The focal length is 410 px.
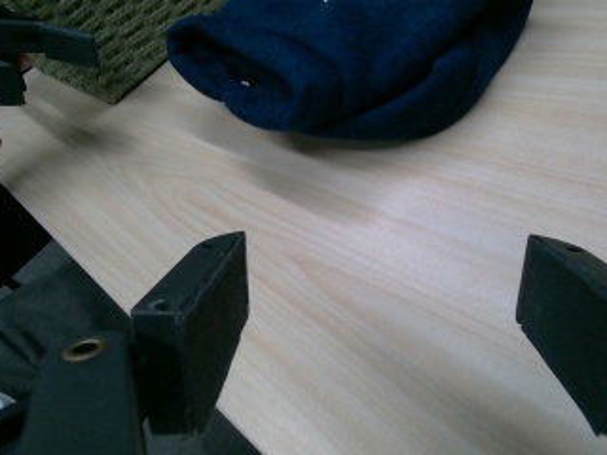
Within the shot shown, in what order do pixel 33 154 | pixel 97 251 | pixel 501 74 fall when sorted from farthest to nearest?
pixel 33 154, pixel 97 251, pixel 501 74

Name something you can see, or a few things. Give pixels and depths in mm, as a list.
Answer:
- garment (349,57): 190 mm

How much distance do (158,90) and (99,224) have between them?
152 mm

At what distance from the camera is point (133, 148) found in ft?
1.09

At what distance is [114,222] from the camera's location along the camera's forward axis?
0.28 meters

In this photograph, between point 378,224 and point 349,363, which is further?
point 378,224

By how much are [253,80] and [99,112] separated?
23.0cm

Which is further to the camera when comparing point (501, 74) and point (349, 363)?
point (501, 74)

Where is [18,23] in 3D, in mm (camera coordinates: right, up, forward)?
(-200, 144, 309)

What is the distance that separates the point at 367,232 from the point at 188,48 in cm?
18.8

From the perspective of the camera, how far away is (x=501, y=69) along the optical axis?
0.21 m

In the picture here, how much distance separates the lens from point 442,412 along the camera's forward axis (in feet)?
0.41

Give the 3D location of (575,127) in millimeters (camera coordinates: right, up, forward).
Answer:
(117, 43, 166)

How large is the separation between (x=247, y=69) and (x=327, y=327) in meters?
0.17

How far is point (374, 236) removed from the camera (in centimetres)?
17.9

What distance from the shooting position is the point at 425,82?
181mm

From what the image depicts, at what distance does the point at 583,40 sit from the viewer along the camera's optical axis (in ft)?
0.63

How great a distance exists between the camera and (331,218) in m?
0.20
